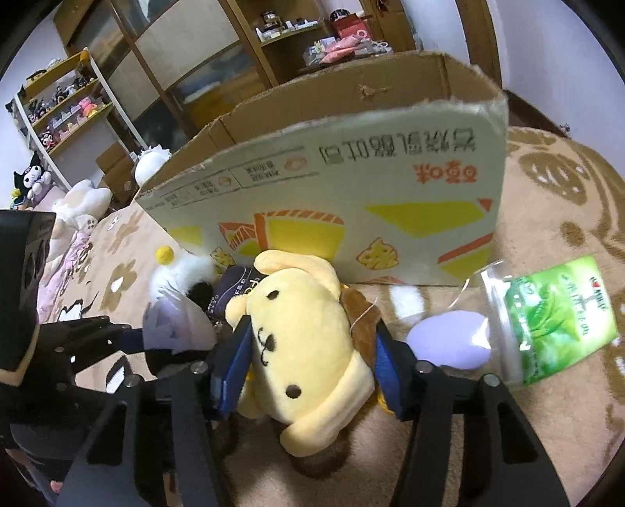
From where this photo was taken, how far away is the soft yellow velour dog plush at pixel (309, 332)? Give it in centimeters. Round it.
10 centimeters
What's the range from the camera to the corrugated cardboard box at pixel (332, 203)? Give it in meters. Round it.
0.10 meters
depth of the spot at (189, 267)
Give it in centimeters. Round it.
17 centimeters
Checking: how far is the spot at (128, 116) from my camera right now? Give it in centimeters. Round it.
120 centimeters
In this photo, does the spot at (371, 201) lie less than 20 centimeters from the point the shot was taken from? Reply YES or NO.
YES
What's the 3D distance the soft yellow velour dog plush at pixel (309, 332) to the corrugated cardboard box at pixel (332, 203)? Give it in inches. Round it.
2 inches
